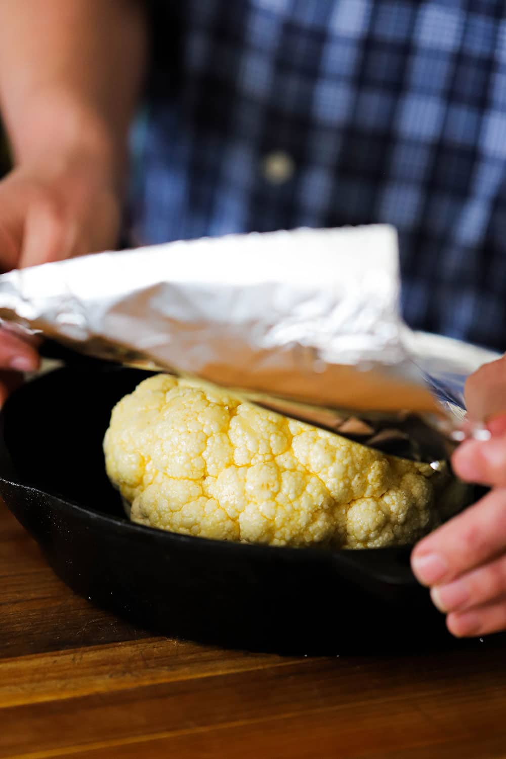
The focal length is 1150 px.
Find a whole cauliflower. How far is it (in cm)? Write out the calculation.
Position in the image: (258, 474)
Endpoints: (107, 438), (437, 517)
Apparent size = sqrt((437 - 107)^2 + (517 - 438)^2) = 339 px
Real size: about 16.0 cm
Depth = focal length * real size / apparent size = 1150 * 16.0 / 339 = 54.3 cm
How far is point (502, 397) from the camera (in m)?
0.513
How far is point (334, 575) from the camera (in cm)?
47.2
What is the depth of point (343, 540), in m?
0.540
